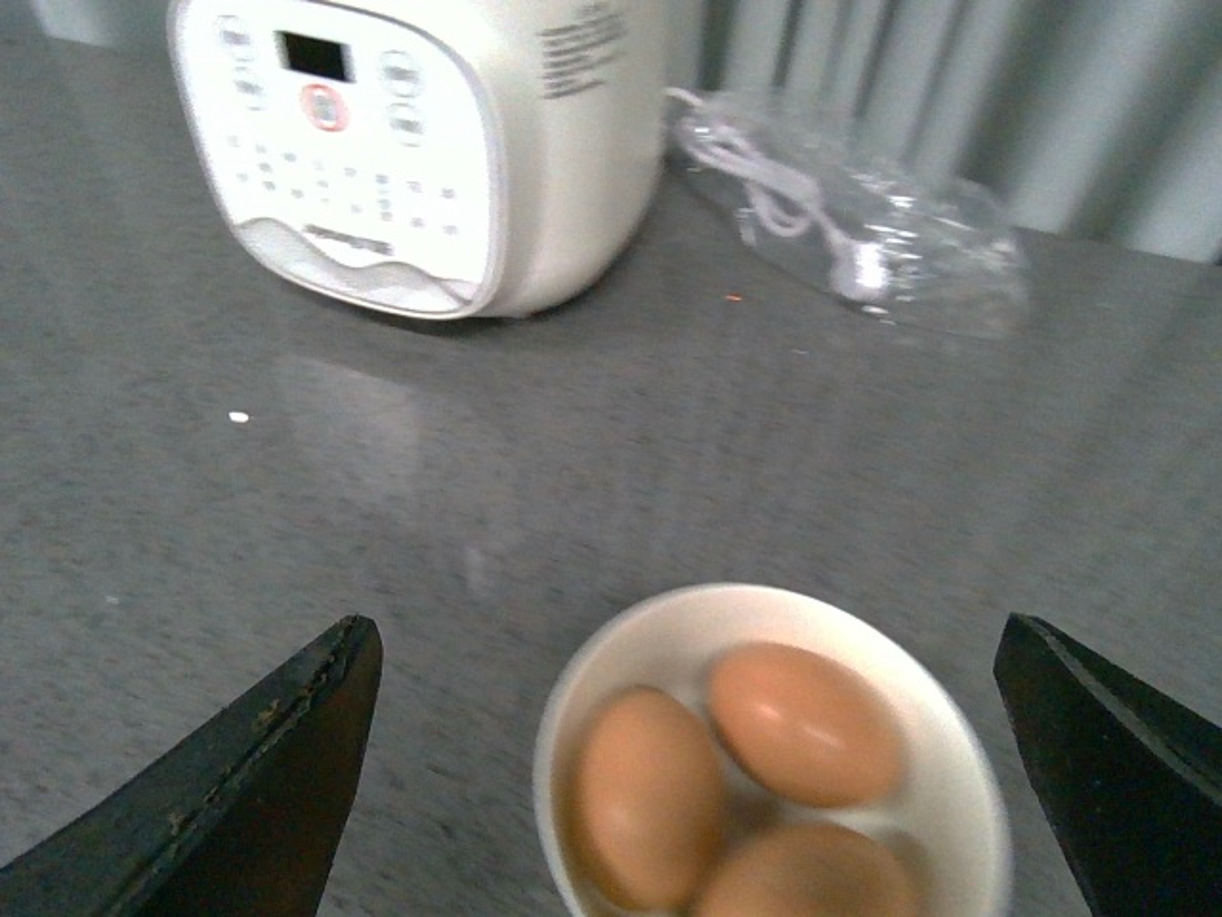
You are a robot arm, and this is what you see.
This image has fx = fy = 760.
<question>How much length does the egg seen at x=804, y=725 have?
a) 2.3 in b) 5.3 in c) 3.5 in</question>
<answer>a</answer>
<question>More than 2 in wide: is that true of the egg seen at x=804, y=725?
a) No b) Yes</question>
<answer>a</answer>
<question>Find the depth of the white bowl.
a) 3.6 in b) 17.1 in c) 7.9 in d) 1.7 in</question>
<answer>c</answer>
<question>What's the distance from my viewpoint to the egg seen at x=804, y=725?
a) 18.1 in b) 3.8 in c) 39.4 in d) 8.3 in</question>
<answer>d</answer>
